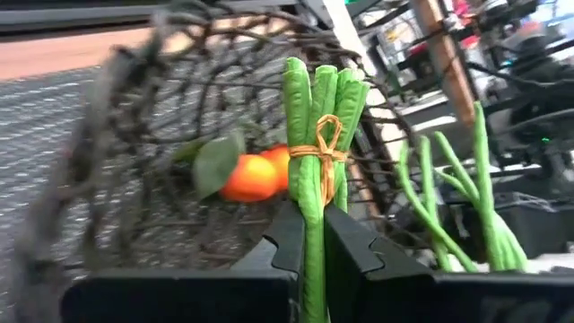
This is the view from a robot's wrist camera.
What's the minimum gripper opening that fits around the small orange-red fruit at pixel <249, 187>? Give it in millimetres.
38 mm.
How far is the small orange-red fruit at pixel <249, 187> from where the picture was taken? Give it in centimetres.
21.9 cm.
